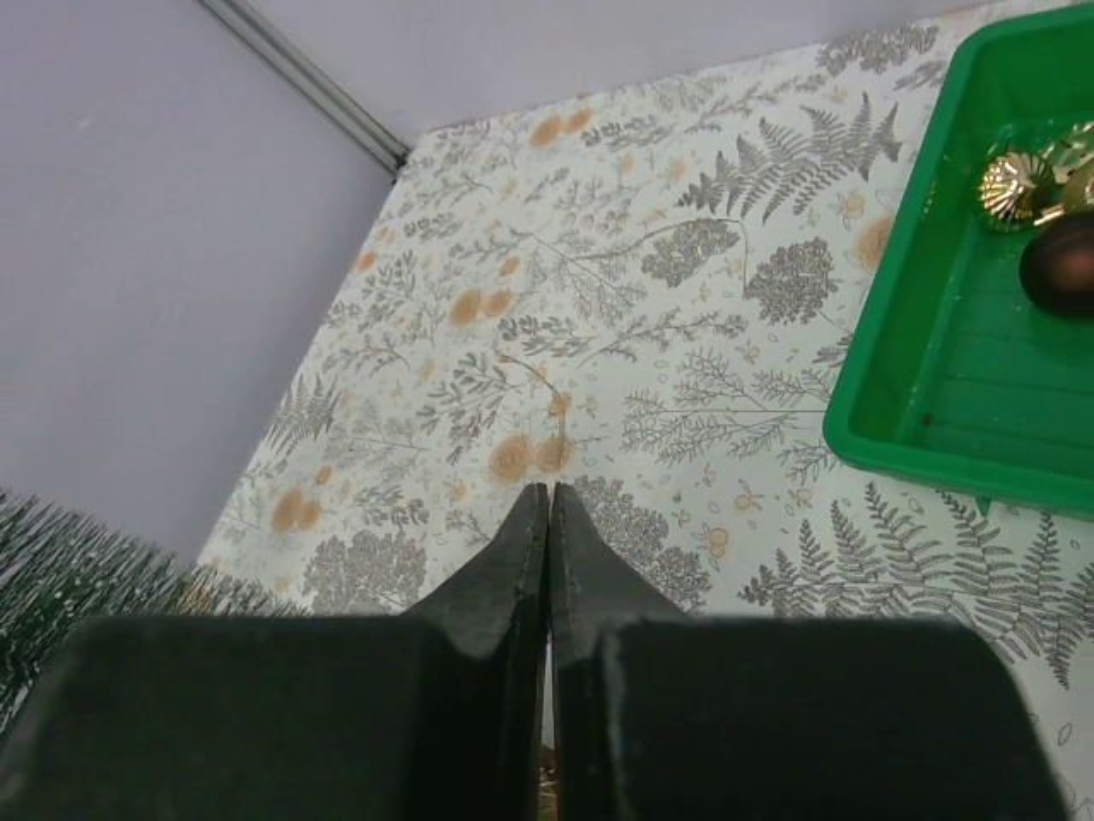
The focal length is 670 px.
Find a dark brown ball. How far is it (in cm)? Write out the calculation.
Pixel: (1057, 260)
Edges: (1057, 221), (1057, 313)
Span in pixels = 313 - 221 = 92 px
Real span: about 4.1 cm
Depth = focal length * real span / span in pixels = 670 * 4.1 / 92 = 29.9 cm
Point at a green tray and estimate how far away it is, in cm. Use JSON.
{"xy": [963, 389], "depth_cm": 33.2}
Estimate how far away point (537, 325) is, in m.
0.55
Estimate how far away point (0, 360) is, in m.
0.64
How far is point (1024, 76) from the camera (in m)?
0.34
